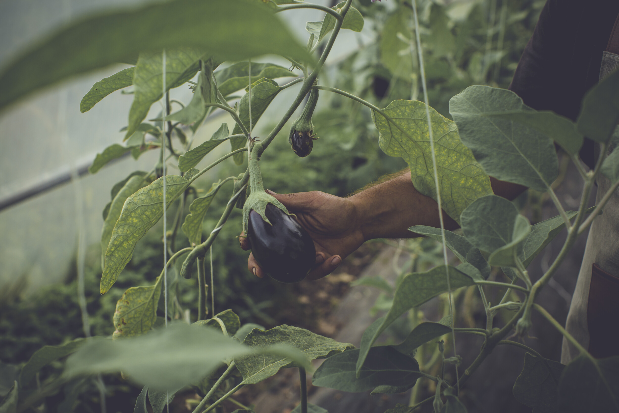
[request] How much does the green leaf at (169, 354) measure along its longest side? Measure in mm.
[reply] 180
